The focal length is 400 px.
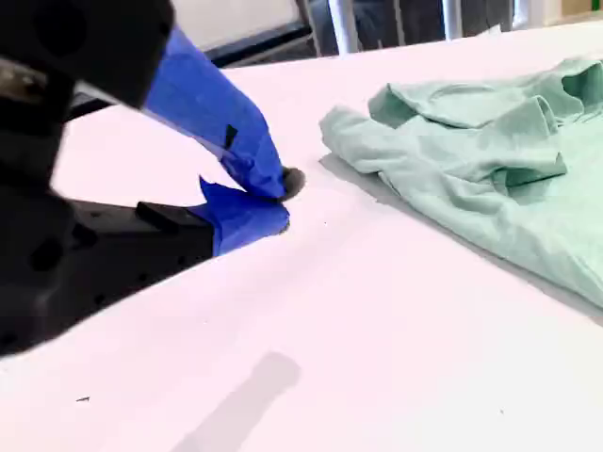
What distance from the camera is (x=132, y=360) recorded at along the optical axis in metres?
0.152

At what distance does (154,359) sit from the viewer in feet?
0.486

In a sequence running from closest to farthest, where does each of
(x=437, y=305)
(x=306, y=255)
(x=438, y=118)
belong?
(x=437, y=305) < (x=306, y=255) < (x=438, y=118)

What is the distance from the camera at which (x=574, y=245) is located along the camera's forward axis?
13.4 centimetres

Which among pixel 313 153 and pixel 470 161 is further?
pixel 313 153

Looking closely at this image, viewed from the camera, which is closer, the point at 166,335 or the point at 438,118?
the point at 166,335

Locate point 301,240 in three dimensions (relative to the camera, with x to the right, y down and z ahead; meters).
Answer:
(-0.010, 0.011, 0.186)

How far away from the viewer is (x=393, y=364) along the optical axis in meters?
0.119

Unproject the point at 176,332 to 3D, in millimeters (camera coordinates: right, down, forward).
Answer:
(-56, 48, 157)

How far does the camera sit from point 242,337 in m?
0.144

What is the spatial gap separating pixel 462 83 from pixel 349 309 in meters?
0.195

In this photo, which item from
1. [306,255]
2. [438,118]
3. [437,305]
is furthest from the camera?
[438,118]

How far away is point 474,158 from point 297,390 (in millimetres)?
132

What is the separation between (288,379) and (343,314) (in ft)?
0.095

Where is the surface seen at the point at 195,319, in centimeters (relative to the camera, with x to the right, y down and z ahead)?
(-5.0, 4.4, 16.0)

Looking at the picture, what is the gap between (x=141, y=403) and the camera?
0.440 ft

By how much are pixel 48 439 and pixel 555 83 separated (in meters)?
0.271

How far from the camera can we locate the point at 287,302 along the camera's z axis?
153 millimetres

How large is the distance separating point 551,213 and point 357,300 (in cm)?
8.1

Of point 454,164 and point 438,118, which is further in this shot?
point 438,118

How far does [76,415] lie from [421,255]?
13.4cm

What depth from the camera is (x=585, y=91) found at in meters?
0.215

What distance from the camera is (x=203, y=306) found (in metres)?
0.165
